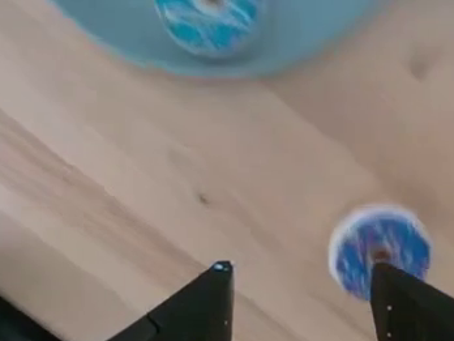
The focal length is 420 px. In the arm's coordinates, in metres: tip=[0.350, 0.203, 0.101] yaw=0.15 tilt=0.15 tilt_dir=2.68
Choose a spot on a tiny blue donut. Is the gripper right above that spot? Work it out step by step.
Tiny blue donut: at (378, 252)
Where the gripper would land: (317, 190)
Error right in the picture ~ 0.030 m
Error up in the picture ~ -0.025 m
Picture right, in the arm's axes = (cos(yaw), sin(yaw)) = (cos(0.15), sin(0.15)) = (0.989, 0.149)
Picture up, in the arm's axes = (-sin(yaw), cos(yaw)) = (-0.149, 0.989)
Move = error right * picture right + error up * picture up = 0.030 * (0.989, 0.149) + (-0.025) * (-0.149, 0.989) = (0.033, -0.020) m
Goal = tip + move = (0.350, 0.203) + (0.033, -0.020) = (0.383, 0.183) m
Length of the move = sqrt(0.033**2 + (-0.020)**2) = 0.039 m
Lined up (within 0.02 m)? 0.039 >= 0.02, so no
